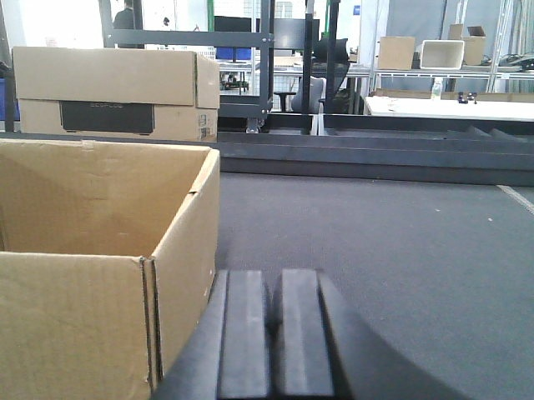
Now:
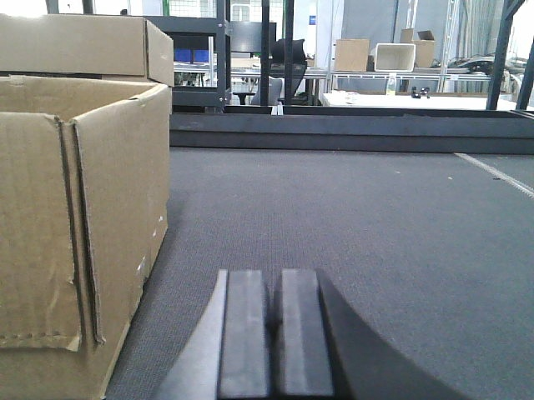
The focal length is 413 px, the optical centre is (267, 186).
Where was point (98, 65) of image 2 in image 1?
[151, 94]
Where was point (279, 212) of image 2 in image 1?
[319, 258]
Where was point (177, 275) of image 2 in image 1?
hidden
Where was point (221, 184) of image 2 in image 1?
[264, 221]
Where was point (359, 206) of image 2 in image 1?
[396, 253]
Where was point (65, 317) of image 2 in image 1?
out of view
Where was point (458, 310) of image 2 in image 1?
[485, 386]
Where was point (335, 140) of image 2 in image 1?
[374, 169]
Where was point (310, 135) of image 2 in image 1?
[350, 164]
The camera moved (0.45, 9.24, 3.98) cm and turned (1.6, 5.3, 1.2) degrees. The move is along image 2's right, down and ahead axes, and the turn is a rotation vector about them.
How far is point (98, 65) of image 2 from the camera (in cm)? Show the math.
Same point in image 1: (151, 94)
Lens distortion: small
With the camera's turn undone = (151, 94) rotated by (-1.6, -5.3, -1.2) degrees = (108, 106)
Disparity in y = 106 - 65 = 41 px
Pixels from centre = 106 - 186 = -80 px
Depth = (focal length * move down - pixels from centre * move ahead) / disparity = (413 * 9.24 - (-80) * 3.98) / 41 = (3816.12 - (-318.4)) / 41 = 4134.52 / 41 = 100.8 cm
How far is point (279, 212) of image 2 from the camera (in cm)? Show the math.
Same point in image 1: (319, 258)
Lens distortion: small
With the camera's turn undone = (319, 258) rotated by (-1.6, -5.3, -1.2) degrees = (282, 269)
Disparity in y = 269 - 212 = 57 px
Pixels from centre = 269 - 186 = 83 px
Depth = (focal length * move down - pixels from centre * move ahead) / disparity = (413 * 9.24 - 83 * 3.98) / 57 = (3816.12 - 330.34) / 57 = 3485.78 / 57 = 61.2 cm
